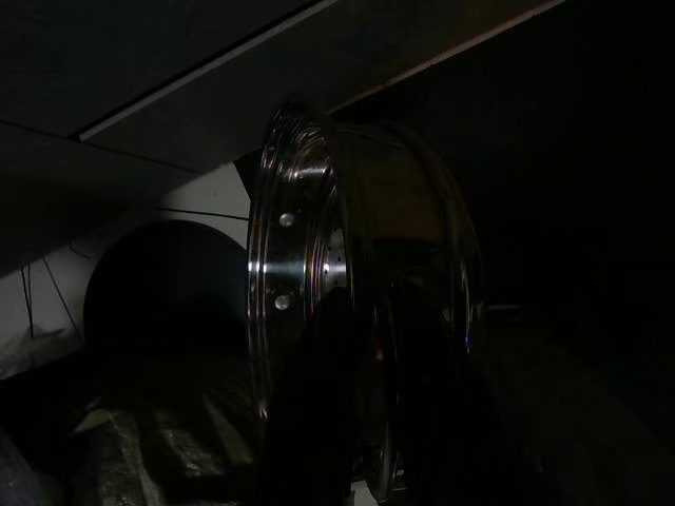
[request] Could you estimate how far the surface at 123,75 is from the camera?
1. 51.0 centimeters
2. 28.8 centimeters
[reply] 2
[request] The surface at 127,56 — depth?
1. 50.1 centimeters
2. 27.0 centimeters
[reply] 2
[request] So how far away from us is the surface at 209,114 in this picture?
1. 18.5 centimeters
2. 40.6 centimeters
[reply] 2
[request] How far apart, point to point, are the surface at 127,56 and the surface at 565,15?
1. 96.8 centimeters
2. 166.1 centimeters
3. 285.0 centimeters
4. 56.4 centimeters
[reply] 4
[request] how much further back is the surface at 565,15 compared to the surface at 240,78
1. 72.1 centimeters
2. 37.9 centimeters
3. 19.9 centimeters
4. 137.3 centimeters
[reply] 3
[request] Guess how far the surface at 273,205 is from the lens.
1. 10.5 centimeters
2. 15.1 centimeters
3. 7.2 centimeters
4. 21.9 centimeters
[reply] 4
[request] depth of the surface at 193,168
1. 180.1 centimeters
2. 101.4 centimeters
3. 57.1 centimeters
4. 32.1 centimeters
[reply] 3
